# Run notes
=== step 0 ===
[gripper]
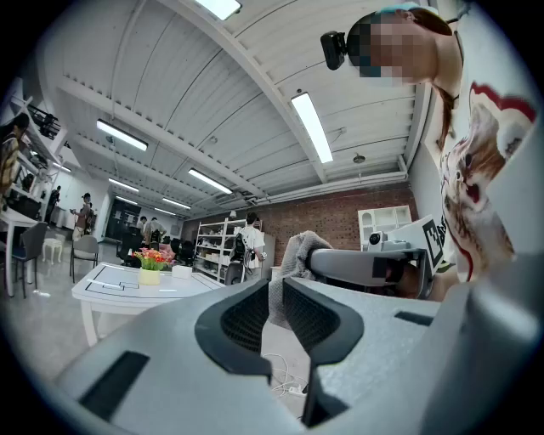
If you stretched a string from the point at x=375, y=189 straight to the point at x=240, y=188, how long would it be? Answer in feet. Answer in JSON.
{"value_ft": 12.4}
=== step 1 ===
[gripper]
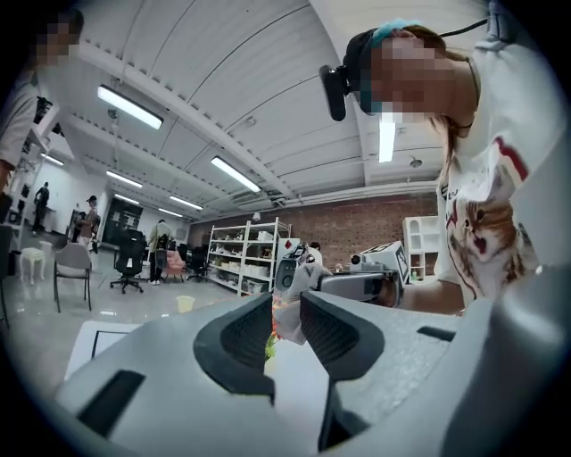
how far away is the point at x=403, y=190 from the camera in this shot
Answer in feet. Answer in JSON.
{"value_ft": 7.5}
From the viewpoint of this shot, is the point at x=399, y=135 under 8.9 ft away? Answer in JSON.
{"value": true}
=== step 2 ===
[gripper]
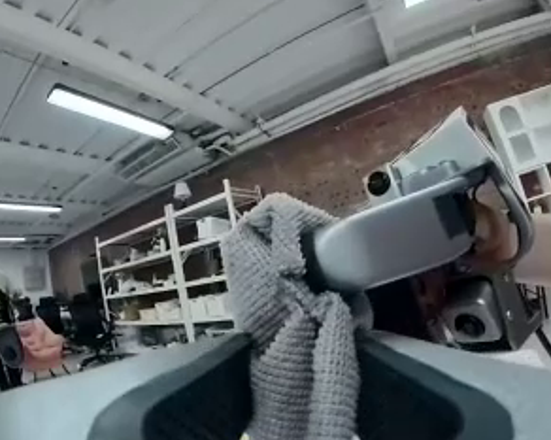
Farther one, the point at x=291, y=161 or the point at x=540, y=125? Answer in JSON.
{"value": "point at x=291, y=161"}
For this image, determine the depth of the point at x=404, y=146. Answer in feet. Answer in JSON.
{"value_ft": 9.1}
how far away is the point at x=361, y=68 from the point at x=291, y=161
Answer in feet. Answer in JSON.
{"value_ft": 4.5}
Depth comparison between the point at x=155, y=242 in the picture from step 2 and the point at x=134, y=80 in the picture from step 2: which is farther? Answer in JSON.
{"value": "point at x=155, y=242 in the picture from step 2"}
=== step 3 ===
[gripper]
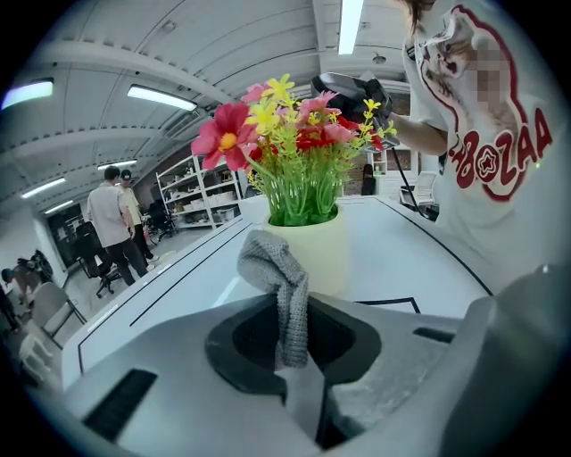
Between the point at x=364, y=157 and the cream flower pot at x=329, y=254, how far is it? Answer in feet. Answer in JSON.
{"value_ft": 10.2}
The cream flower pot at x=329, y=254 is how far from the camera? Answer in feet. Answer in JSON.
{"value_ft": 0.4}
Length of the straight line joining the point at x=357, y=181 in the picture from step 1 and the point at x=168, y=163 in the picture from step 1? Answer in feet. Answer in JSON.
{"value_ft": 15.5}
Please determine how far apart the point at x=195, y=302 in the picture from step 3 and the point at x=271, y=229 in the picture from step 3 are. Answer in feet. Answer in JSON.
{"value_ft": 0.5}
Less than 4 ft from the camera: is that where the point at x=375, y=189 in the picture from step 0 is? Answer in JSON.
{"value": false}
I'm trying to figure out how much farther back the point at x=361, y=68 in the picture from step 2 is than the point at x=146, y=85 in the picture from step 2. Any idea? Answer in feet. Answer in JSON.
{"value_ft": 2.1}
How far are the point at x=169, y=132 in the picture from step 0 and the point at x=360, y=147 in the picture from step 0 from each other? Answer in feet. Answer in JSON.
{"value_ft": 12.0}
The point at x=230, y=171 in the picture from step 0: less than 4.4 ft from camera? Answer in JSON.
{"value": false}
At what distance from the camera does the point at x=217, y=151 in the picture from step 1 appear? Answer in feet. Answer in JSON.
{"value_ft": 7.8}
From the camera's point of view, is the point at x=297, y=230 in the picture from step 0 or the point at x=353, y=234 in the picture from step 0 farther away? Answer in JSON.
{"value": "point at x=297, y=230 in the picture from step 0"}
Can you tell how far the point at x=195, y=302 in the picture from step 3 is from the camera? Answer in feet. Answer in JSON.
{"value_ft": 0.5}
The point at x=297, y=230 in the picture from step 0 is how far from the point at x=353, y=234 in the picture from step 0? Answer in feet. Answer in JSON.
{"value_ft": 4.4}
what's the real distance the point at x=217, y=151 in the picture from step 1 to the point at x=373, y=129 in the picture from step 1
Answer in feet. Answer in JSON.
{"value_ft": 9.2}
